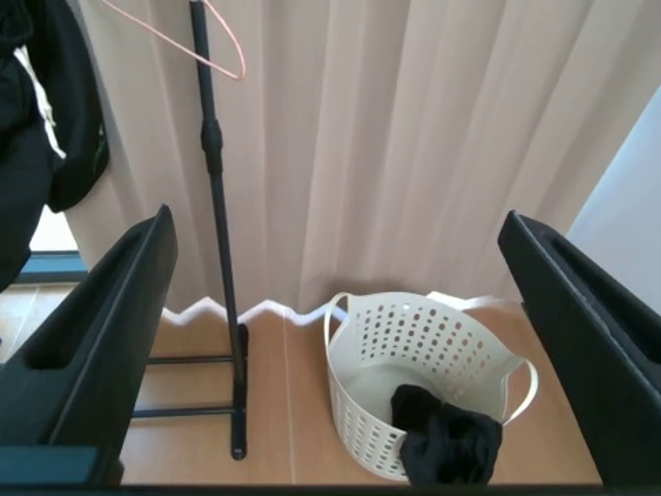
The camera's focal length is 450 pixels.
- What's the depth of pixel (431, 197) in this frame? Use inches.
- 46.3 in
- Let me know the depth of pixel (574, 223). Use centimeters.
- 135.0 cm
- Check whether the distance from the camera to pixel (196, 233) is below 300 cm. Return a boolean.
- true
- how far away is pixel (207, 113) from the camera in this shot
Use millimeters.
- 680 mm
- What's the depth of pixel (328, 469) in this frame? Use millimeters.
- 1140 mm
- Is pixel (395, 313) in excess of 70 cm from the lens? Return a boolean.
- true
